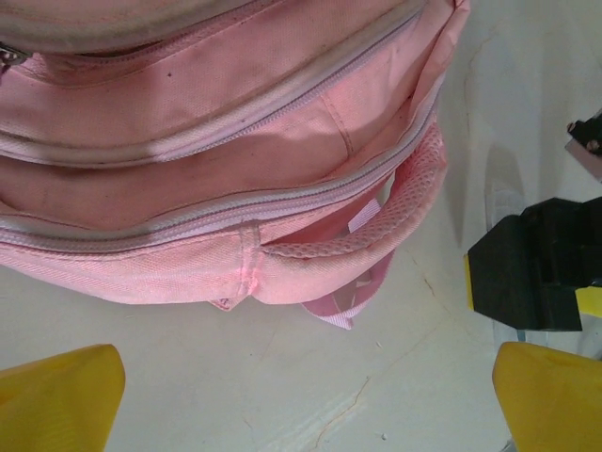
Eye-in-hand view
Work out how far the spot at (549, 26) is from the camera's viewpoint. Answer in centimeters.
45.4
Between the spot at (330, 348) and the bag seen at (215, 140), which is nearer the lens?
bag seen at (215, 140)
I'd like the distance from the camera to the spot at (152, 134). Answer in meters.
0.128
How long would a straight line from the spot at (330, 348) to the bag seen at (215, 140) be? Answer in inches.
5.3
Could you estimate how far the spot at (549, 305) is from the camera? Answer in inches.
7.0
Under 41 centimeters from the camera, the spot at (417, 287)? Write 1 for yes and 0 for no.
1
